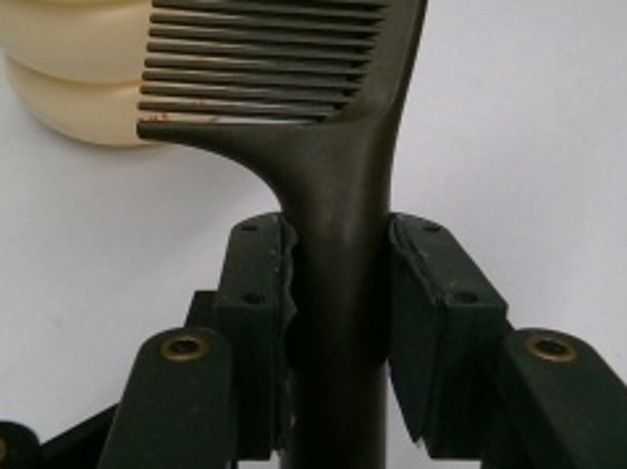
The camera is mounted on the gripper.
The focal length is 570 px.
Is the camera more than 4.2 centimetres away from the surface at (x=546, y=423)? yes
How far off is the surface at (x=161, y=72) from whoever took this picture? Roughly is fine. Around 10 centimetres.
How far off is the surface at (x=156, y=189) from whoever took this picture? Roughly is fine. Approximately 22 centimetres.
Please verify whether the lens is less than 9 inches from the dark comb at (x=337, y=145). yes
